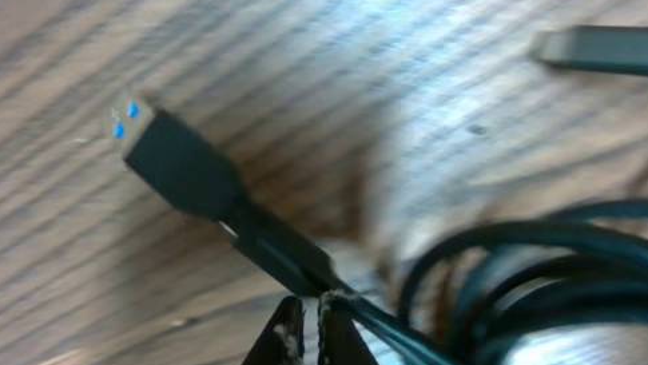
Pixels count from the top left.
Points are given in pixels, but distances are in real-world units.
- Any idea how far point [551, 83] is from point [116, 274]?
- 5.2 in
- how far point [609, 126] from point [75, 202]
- 5.9 in
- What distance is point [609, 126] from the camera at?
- 4.6 in
